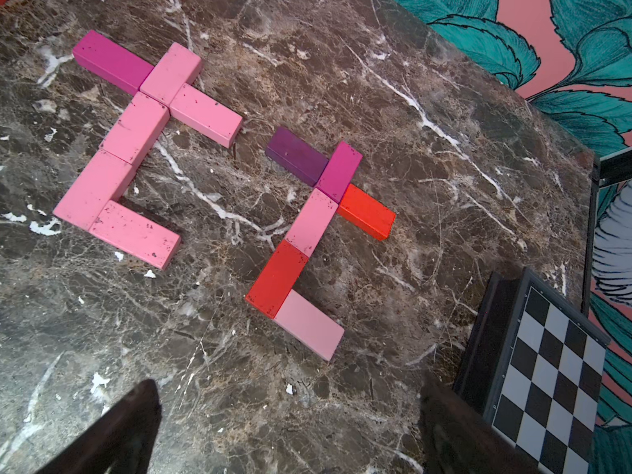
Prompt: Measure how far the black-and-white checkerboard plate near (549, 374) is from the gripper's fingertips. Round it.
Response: 33 centimetres.

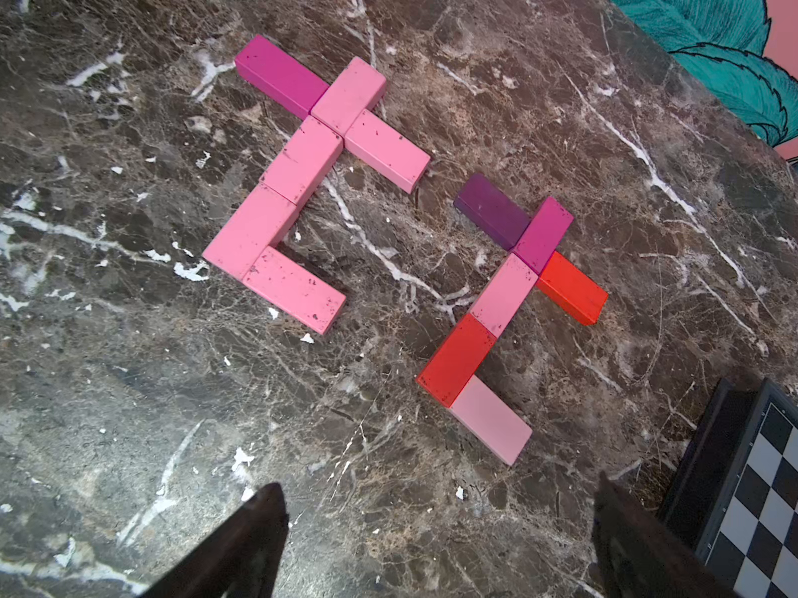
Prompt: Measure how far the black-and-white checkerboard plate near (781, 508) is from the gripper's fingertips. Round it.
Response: 34 centimetres.

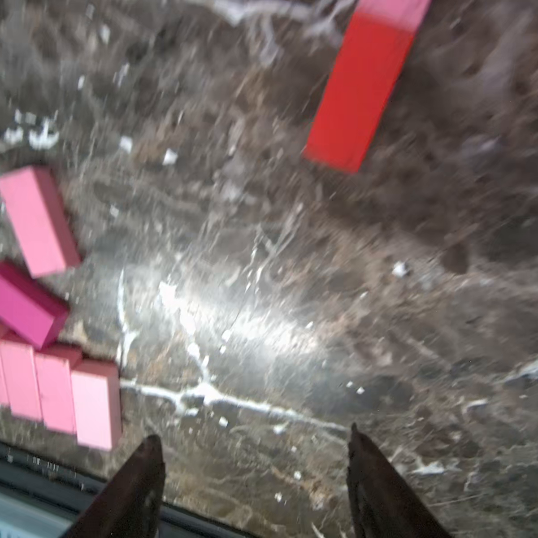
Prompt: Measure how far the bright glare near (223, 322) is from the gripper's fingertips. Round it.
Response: 11 centimetres.

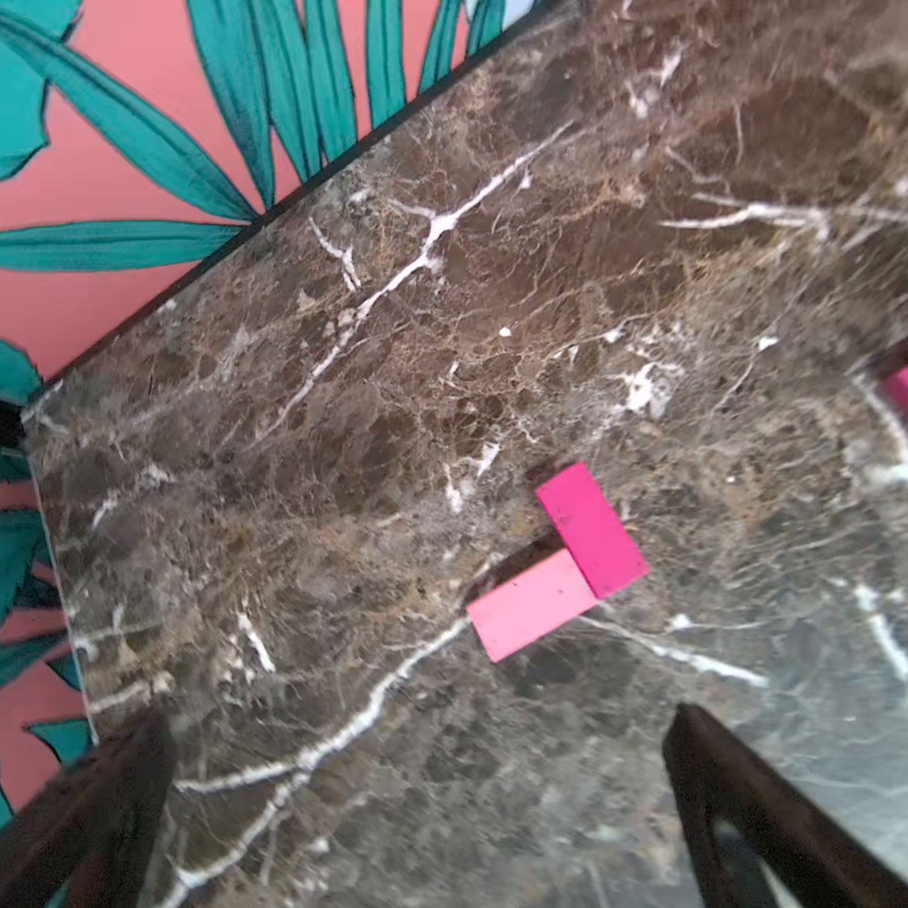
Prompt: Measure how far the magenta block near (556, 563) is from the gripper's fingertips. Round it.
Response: 18 centimetres.

